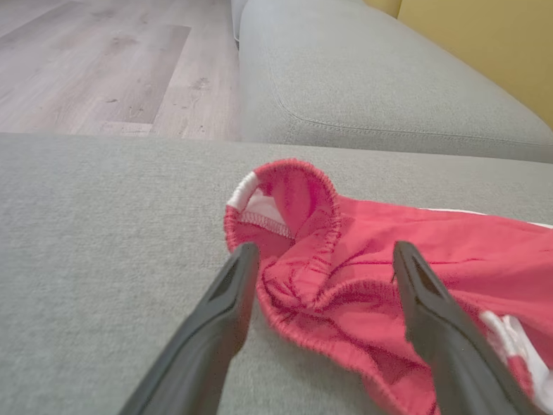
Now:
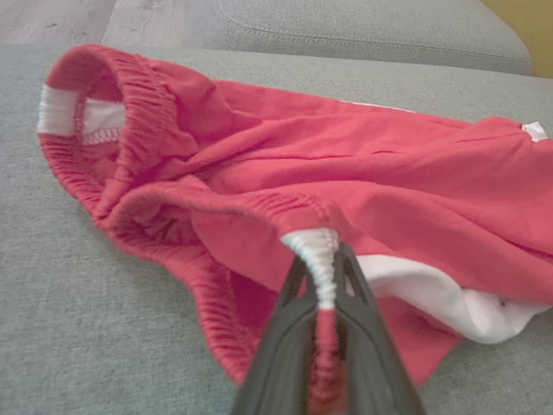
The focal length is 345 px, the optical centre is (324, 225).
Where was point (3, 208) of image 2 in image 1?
[152, 303]
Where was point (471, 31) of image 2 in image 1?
[504, 122]
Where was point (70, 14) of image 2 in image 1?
[129, 92]
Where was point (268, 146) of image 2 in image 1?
[370, 250]
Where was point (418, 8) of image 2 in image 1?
[454, 102]
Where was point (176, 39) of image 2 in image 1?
[221, 116]
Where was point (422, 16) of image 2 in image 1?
[459, 109]
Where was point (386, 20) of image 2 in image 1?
[428, 114]
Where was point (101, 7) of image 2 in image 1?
[156, 86]
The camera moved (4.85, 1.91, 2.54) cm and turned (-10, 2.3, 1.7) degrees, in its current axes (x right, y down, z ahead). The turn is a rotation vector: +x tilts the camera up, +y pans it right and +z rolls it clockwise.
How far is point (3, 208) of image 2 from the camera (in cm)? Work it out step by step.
Match in image 1: (152, 303)
Lens distortion: too large to triangulate
Depth by eye ≈ 14.4 cm
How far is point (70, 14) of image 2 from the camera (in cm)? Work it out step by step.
Match in image 1: (129, 92)
Lens distortion: too large to triangulate
Depth by eye ≈ 102.4 cm
